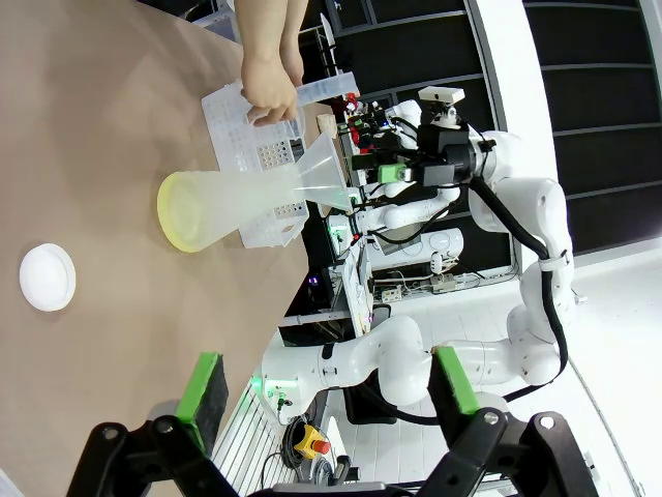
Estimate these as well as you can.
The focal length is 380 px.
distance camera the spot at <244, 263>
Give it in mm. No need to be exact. roughly 621 mm
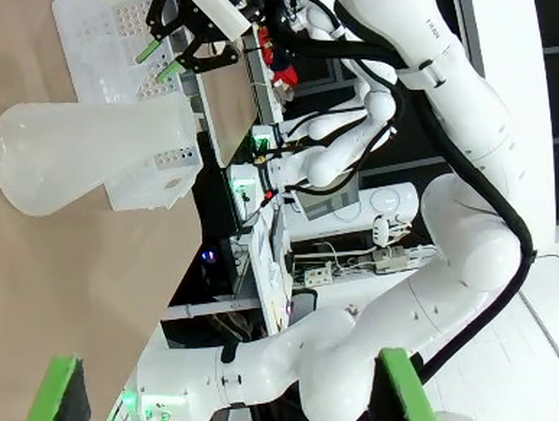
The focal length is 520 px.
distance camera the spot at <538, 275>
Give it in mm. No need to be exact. roughly 4307 mm
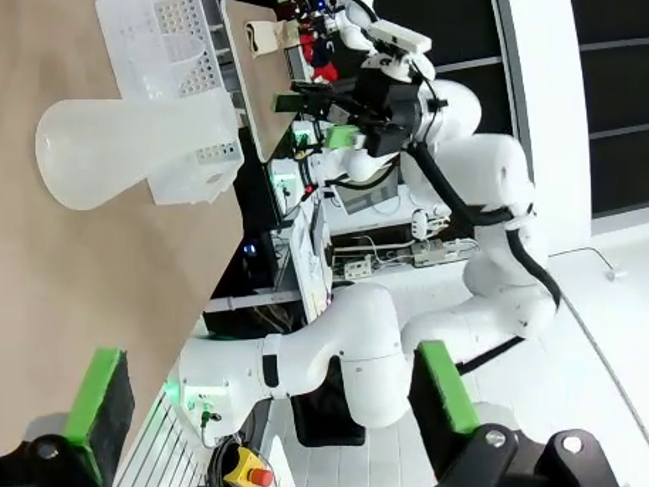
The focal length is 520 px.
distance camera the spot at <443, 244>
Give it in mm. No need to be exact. roughly 4849 mm
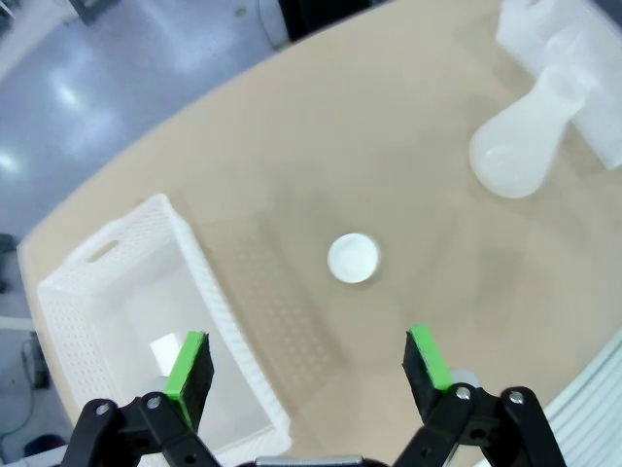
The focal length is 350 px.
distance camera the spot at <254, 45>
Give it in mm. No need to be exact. roughly 1540 mm
